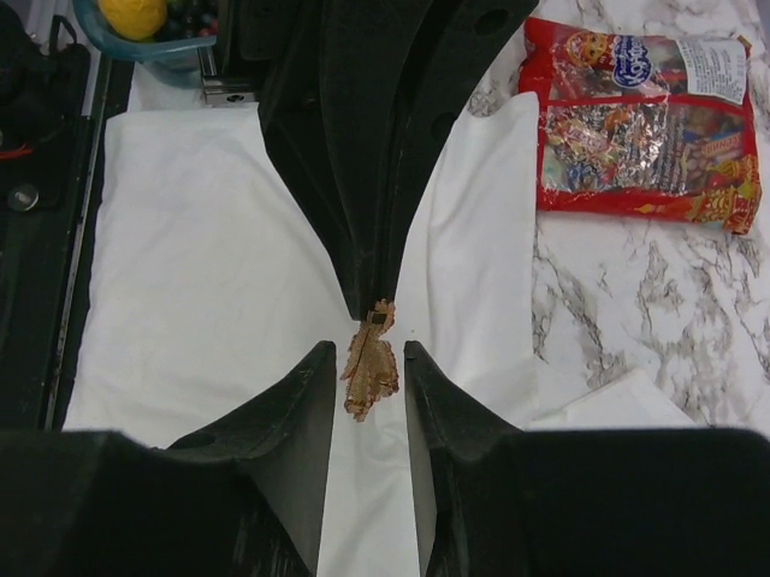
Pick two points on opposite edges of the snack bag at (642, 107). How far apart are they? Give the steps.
Physical size: about 17.5 cm
Endpoints: (632, 214), (650, 36)
Size in the image = sqrt((650 - 632)^2 + (214 - 36)^2) = 179 px
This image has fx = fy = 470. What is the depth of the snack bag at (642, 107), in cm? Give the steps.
Depth = focal length * physical size / size in the image = 470 * 17.5 / 179 = 45.9 cm
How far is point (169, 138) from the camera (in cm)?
49.0
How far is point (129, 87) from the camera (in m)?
0.515
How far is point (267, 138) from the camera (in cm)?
17.3
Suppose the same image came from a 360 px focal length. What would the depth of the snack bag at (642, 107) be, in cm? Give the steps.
Depth = focal length * physical size / size in the image = 360 * 17.5 / 179 = 35.2 cm
